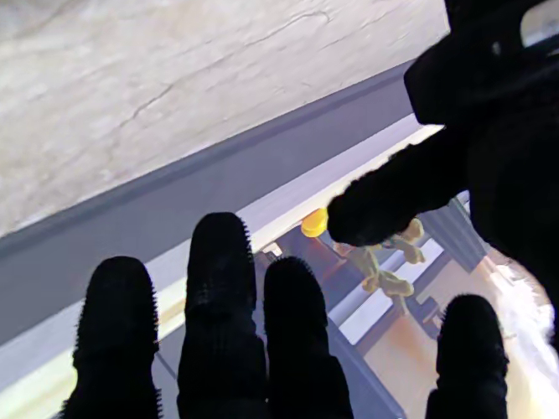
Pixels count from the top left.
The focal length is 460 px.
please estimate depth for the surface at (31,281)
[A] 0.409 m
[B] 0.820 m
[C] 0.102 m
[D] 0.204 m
A

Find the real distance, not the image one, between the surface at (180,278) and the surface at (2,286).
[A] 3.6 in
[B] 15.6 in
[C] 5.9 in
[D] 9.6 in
C

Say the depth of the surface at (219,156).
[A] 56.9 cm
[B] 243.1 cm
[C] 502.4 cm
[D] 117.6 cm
A

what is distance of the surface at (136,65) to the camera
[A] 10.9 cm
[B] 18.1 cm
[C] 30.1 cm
C

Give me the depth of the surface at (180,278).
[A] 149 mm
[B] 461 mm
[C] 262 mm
B

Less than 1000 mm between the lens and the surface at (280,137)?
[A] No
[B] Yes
B

